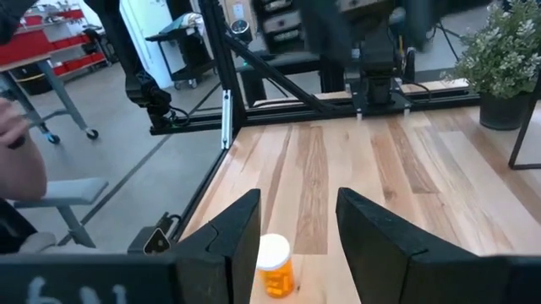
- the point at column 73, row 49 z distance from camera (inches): 189.0
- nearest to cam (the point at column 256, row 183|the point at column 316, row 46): point at column 316, row 46
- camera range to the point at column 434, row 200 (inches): 15.9
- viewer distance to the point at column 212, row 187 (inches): 21.1
